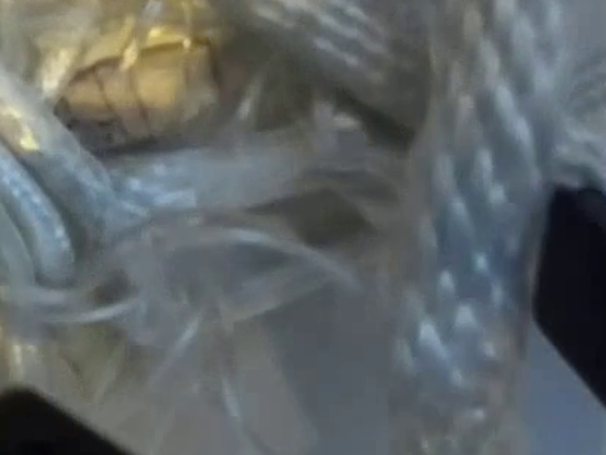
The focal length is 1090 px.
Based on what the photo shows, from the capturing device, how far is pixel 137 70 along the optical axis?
6.54 inches

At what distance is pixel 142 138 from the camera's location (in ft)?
0.560

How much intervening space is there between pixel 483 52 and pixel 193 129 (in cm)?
4.5

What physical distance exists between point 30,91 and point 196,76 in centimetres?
2.7

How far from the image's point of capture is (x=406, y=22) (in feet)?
0.536

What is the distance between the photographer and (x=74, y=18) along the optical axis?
162mm

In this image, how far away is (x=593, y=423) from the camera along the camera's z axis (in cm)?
20.2

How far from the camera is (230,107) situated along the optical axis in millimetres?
171

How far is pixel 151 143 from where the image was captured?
6.74 inches

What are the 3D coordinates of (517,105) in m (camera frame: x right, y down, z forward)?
(0.029, -0.017, 0.158)

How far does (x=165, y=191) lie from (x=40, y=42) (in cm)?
3.0

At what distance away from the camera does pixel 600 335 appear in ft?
0.505

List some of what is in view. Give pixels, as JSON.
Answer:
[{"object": "thick white braided rope", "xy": [494, 33]}]

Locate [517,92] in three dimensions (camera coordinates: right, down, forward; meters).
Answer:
(0.029, -0.019, 0.158)
